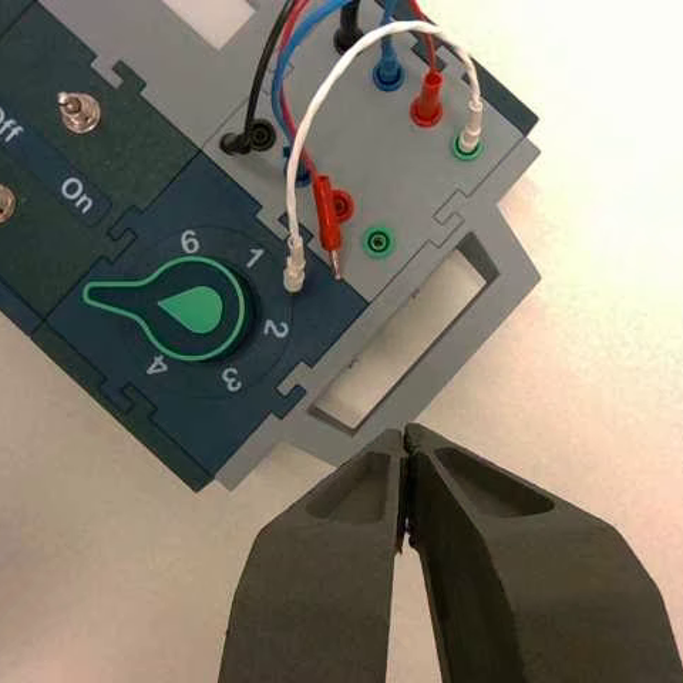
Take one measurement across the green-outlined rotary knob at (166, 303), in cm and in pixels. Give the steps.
Physical span ~ 3.7 cm
Edge pixels: (157, 269), (183, 360)
Span in the image = sqrt((183 - 157)**2 + (360 - 269)**2) = 95 px
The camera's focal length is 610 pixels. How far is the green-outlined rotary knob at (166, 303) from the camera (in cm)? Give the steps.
Distance from the camera = focal length * physical span / span in the image = 610 * 3.7 / 95 = 23.8 cm
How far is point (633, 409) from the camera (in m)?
0.342
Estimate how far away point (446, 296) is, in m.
0.338
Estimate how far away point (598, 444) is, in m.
0.342
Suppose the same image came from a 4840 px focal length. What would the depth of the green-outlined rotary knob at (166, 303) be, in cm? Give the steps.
Distance from the camera = focal length * physical span / span in the image = 4840 * 3.7 / 95 = 188.5 cm
